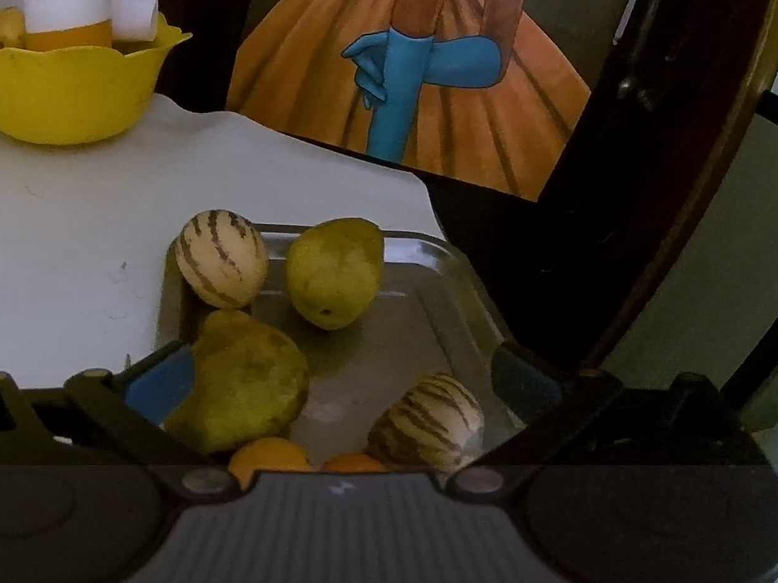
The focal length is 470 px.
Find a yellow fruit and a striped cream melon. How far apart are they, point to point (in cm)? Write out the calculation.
Yellow fruit: pixel (337, 261), depth ≈ 24.5 cm
Striped cream melon: pixel (221, 257), depth ≈ 23.6 cm
Offset in the image plane ≈ 6.0 cm
Depth offset = 24.5 − 23.6 = 0.9 cm
Straight-line distance = √(offset in the image plane² + depth offset²) = √(6.0² + 0.9²) = 6.1 cm
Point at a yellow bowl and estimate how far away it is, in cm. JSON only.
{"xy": [68, 96], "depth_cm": 30.0}
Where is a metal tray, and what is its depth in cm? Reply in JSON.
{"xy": [431, 320], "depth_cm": 29.5}
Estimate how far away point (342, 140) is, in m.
0.765
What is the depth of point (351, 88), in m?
0.716
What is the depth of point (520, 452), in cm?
6.6
